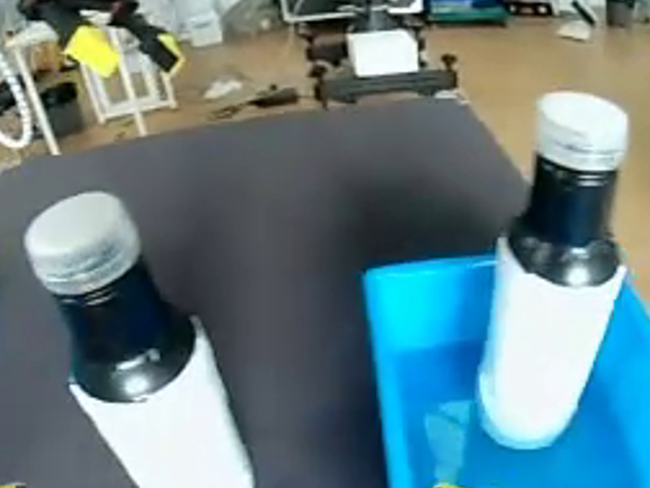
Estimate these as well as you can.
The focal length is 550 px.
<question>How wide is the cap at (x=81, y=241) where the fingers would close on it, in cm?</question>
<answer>3.9 cm</answer>
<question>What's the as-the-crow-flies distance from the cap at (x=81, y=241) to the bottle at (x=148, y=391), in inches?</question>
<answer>2.7 in</answer>
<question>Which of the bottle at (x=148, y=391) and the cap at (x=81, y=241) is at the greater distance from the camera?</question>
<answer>the bottle</answer>
